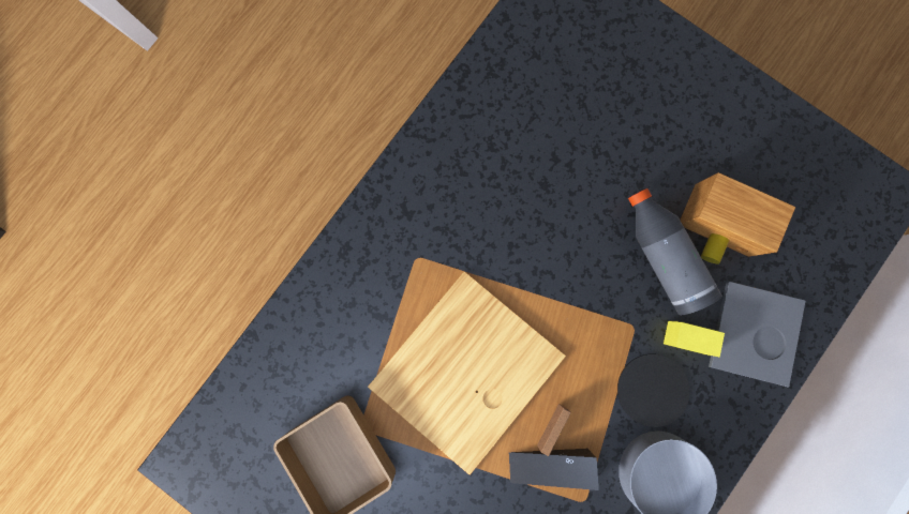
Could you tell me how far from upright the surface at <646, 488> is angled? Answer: About 90°.
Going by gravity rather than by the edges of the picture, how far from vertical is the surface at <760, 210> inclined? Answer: About 90°.
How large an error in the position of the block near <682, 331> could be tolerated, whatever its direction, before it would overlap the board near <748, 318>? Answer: About 1.0 cm.
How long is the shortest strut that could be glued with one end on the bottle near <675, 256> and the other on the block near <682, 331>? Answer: About 1.1 cm.
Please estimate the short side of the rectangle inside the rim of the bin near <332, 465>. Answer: About 10.8 cm.
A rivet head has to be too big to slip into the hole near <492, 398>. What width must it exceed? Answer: About 2.8 cm.
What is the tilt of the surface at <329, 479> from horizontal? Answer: About 0°.
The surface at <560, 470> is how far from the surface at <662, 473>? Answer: About 15.2 cm.
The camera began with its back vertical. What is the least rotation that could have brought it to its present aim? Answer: About 85°.
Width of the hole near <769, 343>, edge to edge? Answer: About 4.8 cm.
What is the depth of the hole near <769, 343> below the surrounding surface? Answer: About 0.5 cm.
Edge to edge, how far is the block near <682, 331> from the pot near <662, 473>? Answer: About 12.3 cm.
